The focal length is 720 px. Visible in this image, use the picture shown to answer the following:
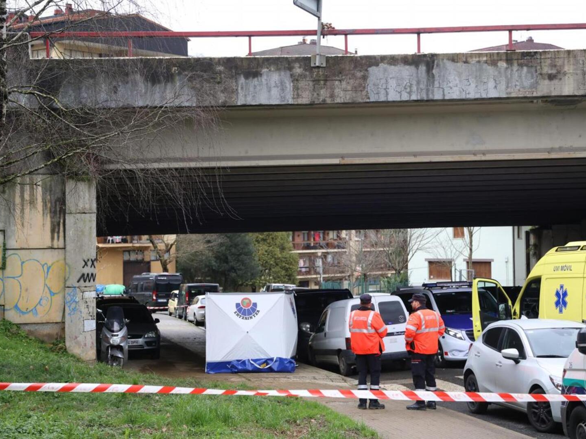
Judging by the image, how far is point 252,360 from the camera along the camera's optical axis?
54.2ft

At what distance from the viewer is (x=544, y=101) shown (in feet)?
51.3

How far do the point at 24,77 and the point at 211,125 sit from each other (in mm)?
4174

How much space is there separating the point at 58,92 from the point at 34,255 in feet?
11.6

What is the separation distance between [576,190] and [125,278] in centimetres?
5237

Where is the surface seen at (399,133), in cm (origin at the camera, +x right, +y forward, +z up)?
(241, 1633, 193)

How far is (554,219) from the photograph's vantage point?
30.8 metres

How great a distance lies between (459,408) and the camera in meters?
12.1

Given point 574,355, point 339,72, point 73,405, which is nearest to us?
point 574,355

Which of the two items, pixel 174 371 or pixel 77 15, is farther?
pixel 174 371

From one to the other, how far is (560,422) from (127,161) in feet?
27.3

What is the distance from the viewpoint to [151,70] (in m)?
14.7

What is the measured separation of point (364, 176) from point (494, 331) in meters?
7.53

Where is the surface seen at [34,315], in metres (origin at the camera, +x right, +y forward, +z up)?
(-5.43, 15.13, -2.02)

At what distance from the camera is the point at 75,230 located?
15.4 meters

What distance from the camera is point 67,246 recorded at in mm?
15336

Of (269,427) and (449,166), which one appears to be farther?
(449,166)

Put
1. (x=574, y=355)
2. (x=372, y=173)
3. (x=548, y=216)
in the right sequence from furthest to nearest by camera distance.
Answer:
(x=548, y=216)
(x=372, y=173)
(x=574, y=355)

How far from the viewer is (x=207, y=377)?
52.2 feet

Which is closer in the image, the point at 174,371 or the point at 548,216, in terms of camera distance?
the point at 174,371

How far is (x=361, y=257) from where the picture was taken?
5541 centimetres

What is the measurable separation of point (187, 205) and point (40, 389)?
11.8 metres

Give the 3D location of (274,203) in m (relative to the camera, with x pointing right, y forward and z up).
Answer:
(-0.62, 23.59, 0.52)
